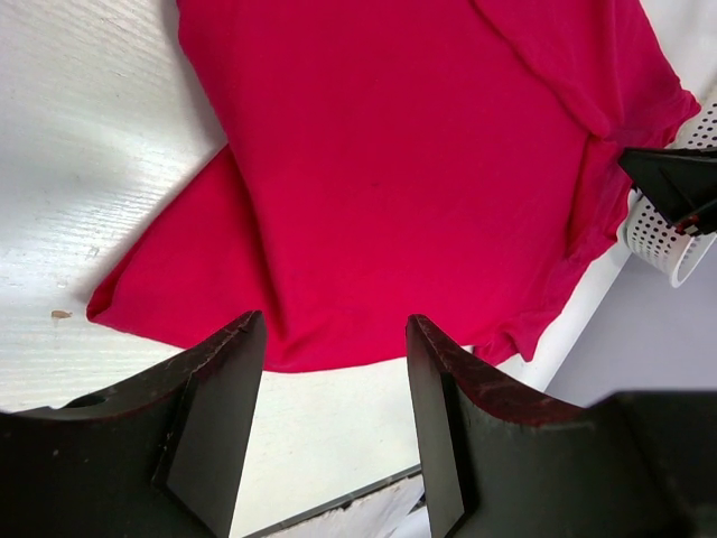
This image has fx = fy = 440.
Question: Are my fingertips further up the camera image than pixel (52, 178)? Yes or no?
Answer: no

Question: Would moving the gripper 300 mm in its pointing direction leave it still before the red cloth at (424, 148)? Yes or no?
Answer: no

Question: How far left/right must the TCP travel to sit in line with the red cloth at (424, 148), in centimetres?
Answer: right: 4.8

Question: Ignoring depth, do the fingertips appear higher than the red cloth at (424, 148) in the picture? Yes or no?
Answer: no

